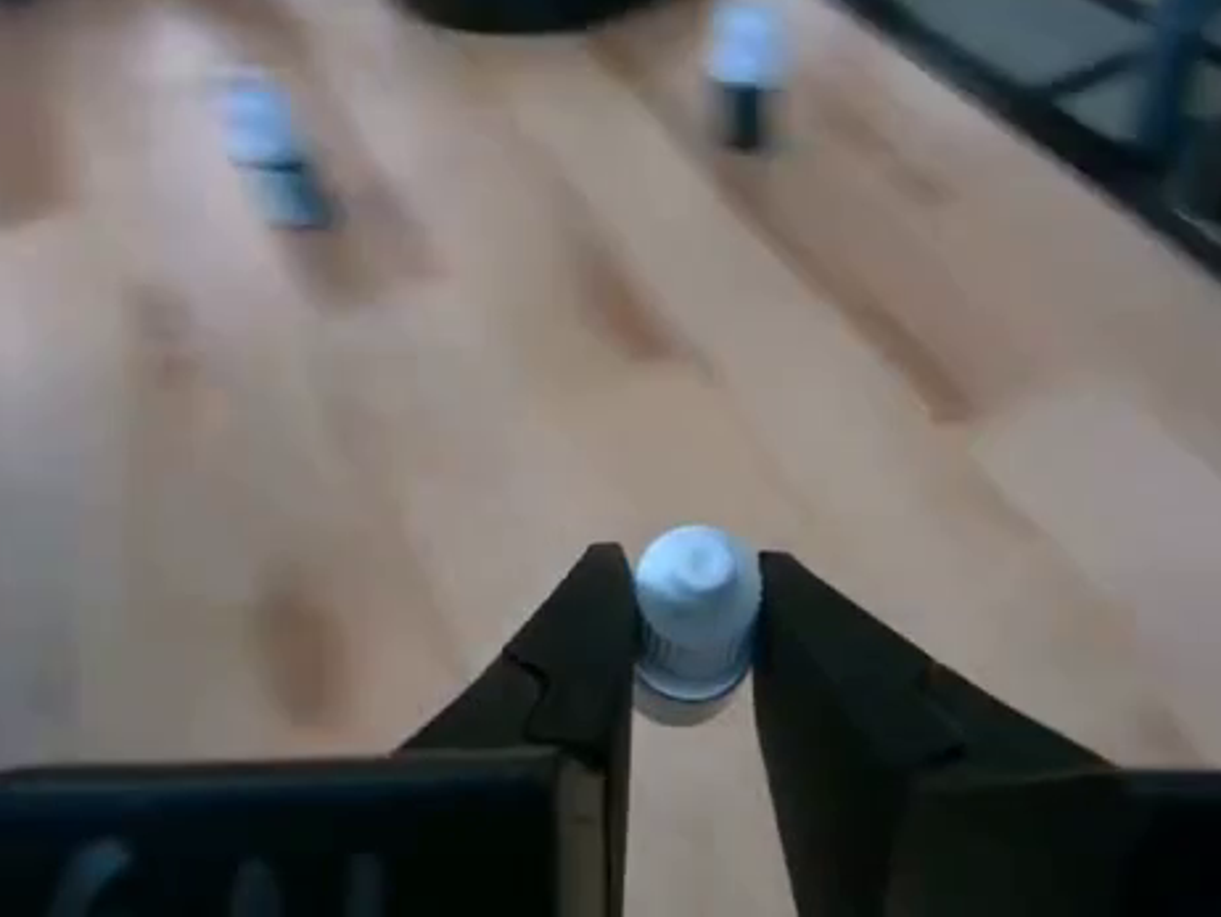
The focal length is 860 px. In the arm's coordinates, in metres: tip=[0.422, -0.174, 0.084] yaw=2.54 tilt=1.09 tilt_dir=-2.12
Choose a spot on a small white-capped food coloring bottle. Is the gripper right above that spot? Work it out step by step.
Small white-capped food coloring bottle: pixel (696, 622)
Spot straight below the gripper: (726, 794)
Gap right in the picture ≈ -0.002 m
Gap up in the picture ≈ -0.013 m, ignoring height (the point only appears above the landing spot because of the viewpoint)
Picture right, in the arm's axes = (cos(yaw), sin(yaw)) = (cos(2.54), sin(2.54)) = (-0.824, 0.566)
Picture up, in the arm's axes = (-sin(yaw), cos(yaw)) = (-0.566, -0.824)
Move = gap right · picture right + gap up · picture up = -0.002 · (-0.824, 0.566) + (-0.013) · (-0.566, -0.824) = (0.009, 0.010) m
Goal = tip + move = (0.422, -0.174) + (0.009, 0.010) = (0.431, -0.164) m
Length of the move = √(0.009² + 0.010²) = 0.013 m
Lined up (within 0.02 m)? 0.013 < 0.02, so yes
